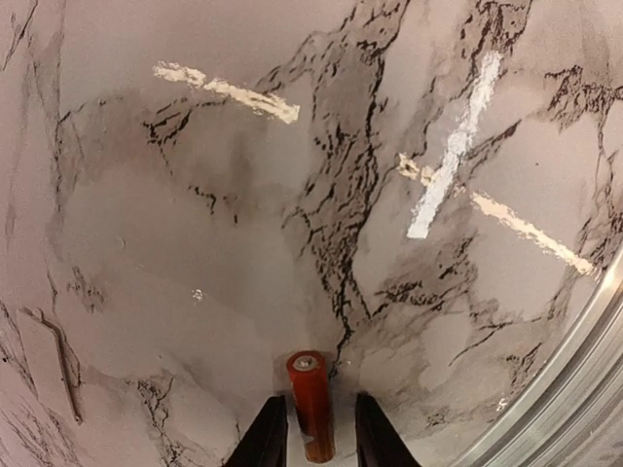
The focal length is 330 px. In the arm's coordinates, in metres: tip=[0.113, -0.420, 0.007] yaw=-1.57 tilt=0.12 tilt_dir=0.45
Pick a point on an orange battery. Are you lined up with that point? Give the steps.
Orange battery: at (306, 365)
Where the gripper would land: (321, 411)
Error right in the image: about -0.003 m
Error up in the image: about 0.021 m
Image right, in the arm's axes = (cos(yaw), sin(yaw)) = (cos(-1.57), sin(-1.57)) = (0.001, -1.000)
Image up, in the arm's axes = (-sin(yaw), cos(yaw)) = (1.000, 0.001)
Move = error right * image right + error up * image up = -0.003 * (0.001, -1.000) + 0.021 * (1.000, 0.001) = (0.021, 0.003) m
Goal = tip + move = (0.113, -0.420) + (0.021, 0.003) = (0.134, -0.417) m
Distance to move = sqrt(0.021^2 + 0.003^2) = 0.021 m
Lined up (within 0.02 m)? 0.021 >= 0.02, so no
